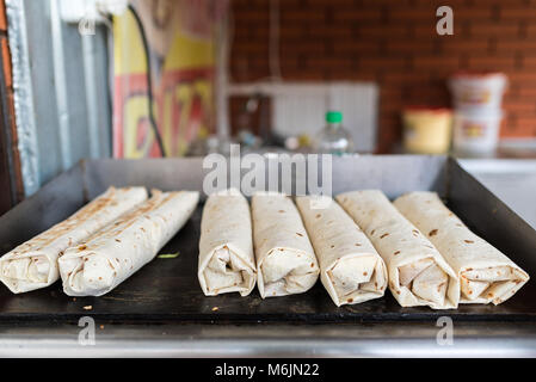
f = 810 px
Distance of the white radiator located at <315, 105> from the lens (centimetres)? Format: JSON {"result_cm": 353.7}
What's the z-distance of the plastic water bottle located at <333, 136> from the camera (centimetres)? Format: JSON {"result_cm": 225.2}
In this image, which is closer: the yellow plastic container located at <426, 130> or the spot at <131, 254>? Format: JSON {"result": "spot at <131, 254>"}
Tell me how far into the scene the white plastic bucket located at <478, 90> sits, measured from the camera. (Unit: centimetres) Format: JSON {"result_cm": 311.7}
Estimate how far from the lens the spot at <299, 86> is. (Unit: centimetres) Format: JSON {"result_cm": 352.1}
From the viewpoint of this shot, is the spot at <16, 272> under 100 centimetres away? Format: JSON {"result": false}
